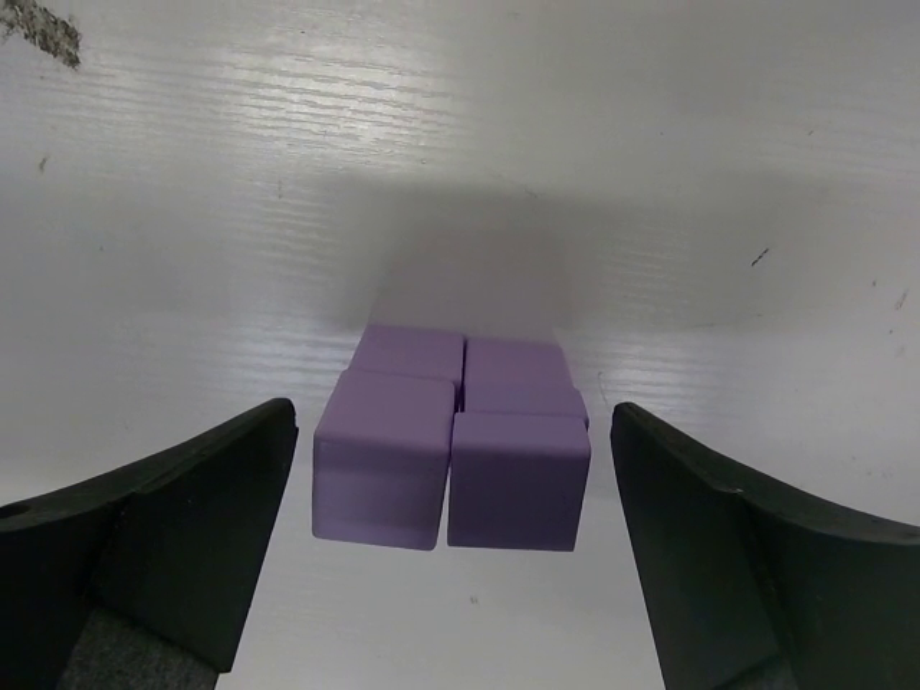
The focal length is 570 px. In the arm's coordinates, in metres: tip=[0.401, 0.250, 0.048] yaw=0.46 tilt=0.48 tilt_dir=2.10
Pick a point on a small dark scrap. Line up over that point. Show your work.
Small dark scrap: pixel (52, 35)
Where the gripper would land: (450, 413)
Offset right in the image ≈ -0.102 m
Offset up in the image ≈ 0.092 m
Image right, in the arm's axes = (cos(yaw), sin(yaw)) = (cos(0.46), sin(0.46)) = (0.896, 0.444)
Image up, in the arm's axes = (-sin(yaw), cos(yaw)) = (-0.444, 0.896)
Move = offset right × image right + offset up × image up = -0.102 × (0.896, 0.444) + 0.092 × (-0.444, 0.896) = (-0.132, 0.037) m
Goal = tip + move = (0.401, 0.250) + (-0.132, 0.037) = (0.269, 0.287) m
Distance to move = √((-0.132)² + 0.037²) = 0.137 m
Lined up already (within 0.02 m)? 0.137 ≥ 0.02, so no
